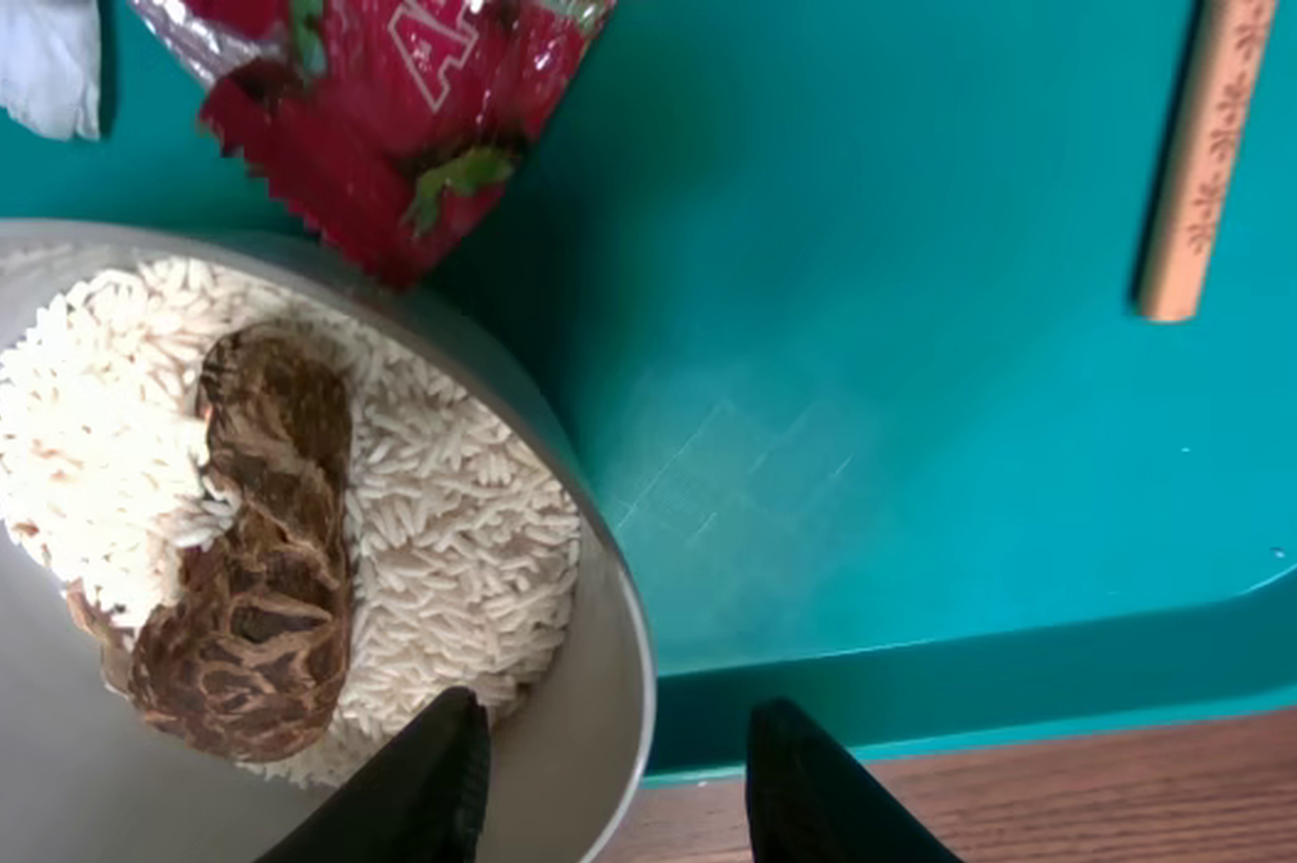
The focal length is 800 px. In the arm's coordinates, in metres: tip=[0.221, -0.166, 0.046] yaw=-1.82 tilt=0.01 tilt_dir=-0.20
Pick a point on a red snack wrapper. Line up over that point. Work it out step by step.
Red snack wrapper: at (385, 126)
Going straight down, the gripper lands at: (613, 661)
Offset right in the picture ≈ -0.024 m
Offset up in the picture ≈ 0.065 m
Picture right, in the arm's axes = (cos(yaw), sin(yaw)) = (cos(-1.82), sin(-1.82)) = (-0.247, -0.969)
Picture up, in the arm's axes = (-sin(yaw), cos(yaw)) = (0.969, -0.247)
Move = offset right × picture right + offset up × picture up = -0.024 × (-0.247, -0.969) + 0.065 × (0.969, -0.247) = (0.069, 0.007) m
Goal = tip + move = (0.221, -0.166) + (0.069, 0.007) = (0.290, -0.159) m
Distance to move = √(0.069² + 0.007²) = 0.069 m
Lined up already (within 0.02 m)? 0.069 ≥ 0.02, so no
